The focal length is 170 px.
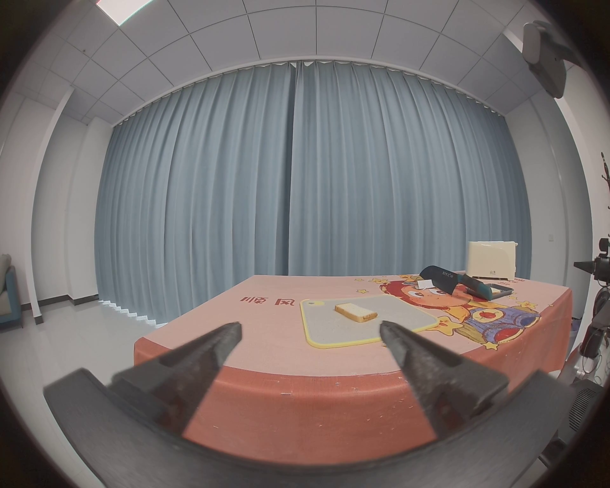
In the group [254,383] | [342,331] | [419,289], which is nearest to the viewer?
[254,383]

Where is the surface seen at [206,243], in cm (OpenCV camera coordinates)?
(-82.6, -0.2, 127.0)

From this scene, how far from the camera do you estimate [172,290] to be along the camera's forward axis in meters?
1.30

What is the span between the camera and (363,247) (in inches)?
47.41

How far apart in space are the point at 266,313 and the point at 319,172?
1122 mm

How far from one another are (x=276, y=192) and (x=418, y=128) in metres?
1.47

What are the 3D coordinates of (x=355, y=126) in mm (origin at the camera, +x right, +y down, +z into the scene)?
(437, -1005, 1202)

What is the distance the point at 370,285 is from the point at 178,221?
1.61 m

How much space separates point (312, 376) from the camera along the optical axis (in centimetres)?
15.9

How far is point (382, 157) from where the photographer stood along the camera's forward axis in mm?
1196

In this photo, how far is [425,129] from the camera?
3.807ft

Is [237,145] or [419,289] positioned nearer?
[419,289]

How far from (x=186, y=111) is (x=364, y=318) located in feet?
7.80

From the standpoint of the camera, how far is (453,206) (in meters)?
1.17

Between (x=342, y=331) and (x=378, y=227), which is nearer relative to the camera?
(x=342, y=331)

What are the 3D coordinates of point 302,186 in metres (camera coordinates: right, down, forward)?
(-0.015, -0.442, 1.229)

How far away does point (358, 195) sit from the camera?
120.3 centimetres

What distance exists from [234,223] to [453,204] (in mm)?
1923

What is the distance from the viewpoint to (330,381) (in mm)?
151

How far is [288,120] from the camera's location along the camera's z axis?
1.22 metres

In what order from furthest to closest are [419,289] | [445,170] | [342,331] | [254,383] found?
[445,170], [419,289], [342,331], [254,383]

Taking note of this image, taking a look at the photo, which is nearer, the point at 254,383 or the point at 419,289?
the point at 254,383

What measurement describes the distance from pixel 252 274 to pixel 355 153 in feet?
4.12
